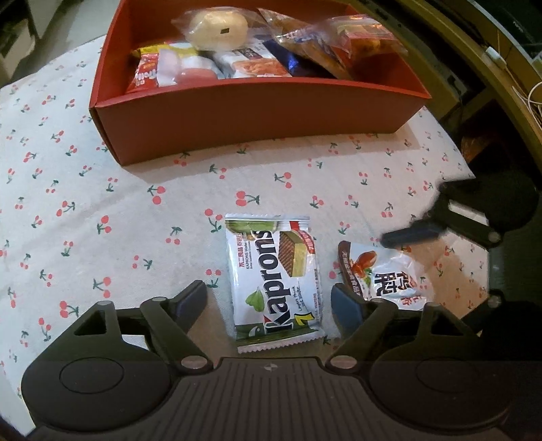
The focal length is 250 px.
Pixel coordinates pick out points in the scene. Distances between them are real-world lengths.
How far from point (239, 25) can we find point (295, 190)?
6.50 inches

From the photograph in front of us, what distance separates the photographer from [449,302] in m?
0.205

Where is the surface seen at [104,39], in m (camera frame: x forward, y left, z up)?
(0.204, 0.214, 0.244)

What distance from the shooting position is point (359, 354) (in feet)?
0.207

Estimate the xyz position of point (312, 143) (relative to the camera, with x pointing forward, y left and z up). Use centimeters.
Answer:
(21.8, -3.7, 7.7)

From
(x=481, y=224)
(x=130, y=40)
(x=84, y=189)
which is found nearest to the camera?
(x=481, y=224)

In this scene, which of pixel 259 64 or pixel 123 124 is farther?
pixel 259 64

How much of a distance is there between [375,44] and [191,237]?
0.252m

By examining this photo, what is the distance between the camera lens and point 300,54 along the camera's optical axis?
19.4cm

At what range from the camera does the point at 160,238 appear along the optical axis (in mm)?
162

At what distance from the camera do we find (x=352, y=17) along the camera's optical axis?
0.194m

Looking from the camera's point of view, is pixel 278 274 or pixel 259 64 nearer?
pixel 278 274

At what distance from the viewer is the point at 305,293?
0.157 m

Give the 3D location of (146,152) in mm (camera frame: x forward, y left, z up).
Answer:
(167, 92, 56)

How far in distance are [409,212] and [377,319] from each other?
0.178 meters

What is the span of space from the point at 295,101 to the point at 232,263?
0.120 m

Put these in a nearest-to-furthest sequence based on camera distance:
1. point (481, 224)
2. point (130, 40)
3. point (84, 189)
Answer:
1. point (481, 224)
2. point (84, 189)
3. point (130, 40)

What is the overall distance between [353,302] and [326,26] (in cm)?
26.2

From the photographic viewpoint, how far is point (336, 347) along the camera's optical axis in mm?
169

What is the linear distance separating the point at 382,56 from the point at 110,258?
33.4cm

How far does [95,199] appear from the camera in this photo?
15.7cm

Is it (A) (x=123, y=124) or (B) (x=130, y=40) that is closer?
(A) (x=123, y=124)

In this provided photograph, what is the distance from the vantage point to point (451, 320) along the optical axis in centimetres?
7.3
